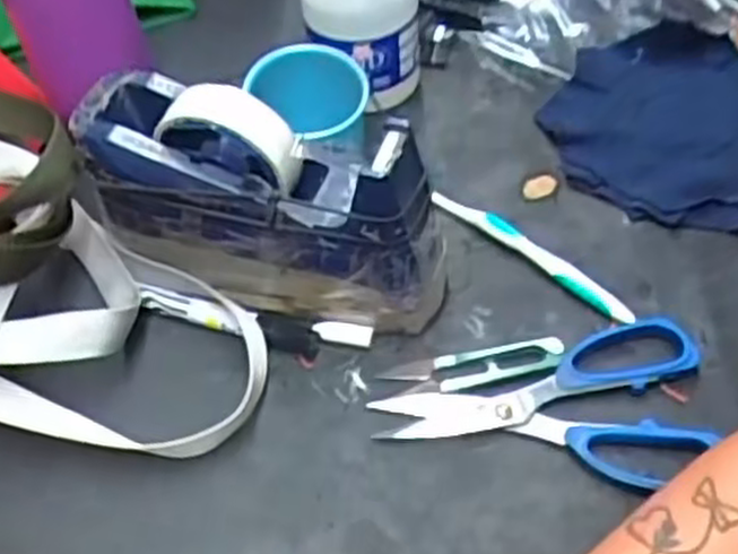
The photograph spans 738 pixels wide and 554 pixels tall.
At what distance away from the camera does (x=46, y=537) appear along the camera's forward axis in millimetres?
444

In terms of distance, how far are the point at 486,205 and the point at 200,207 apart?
0.19 metres

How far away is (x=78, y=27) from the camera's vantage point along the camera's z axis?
1.825 ft

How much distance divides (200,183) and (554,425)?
228 mm

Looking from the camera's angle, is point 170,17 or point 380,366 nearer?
point 380,366

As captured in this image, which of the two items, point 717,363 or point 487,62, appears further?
point 487,62

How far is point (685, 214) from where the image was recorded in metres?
0.55

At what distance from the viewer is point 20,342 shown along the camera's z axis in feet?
1.56

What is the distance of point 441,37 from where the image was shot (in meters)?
0.66

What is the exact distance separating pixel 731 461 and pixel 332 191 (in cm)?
23.6

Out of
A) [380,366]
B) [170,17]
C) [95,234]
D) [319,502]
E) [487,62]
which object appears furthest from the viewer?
[170,17]

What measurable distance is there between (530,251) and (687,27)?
9.20 inches

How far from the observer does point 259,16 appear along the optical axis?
2.670ft

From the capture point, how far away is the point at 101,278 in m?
0.56

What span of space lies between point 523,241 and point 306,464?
18.8cm

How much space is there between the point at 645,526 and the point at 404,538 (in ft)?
0.43

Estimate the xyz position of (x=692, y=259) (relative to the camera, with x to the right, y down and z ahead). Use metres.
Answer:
(0.192, -0.010, 0.528)

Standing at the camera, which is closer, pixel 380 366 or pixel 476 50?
pixel 380 366

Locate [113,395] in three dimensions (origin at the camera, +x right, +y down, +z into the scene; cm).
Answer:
(-14.6, 6.7, 49.7)

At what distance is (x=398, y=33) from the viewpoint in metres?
0.59

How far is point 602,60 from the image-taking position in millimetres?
623

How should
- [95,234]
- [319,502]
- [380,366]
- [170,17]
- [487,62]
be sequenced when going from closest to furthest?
[319,502], [380,366], [95,234], [487,62], [170,17]

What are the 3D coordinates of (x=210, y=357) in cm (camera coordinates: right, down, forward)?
(-9.2, 4.7, 50.9)
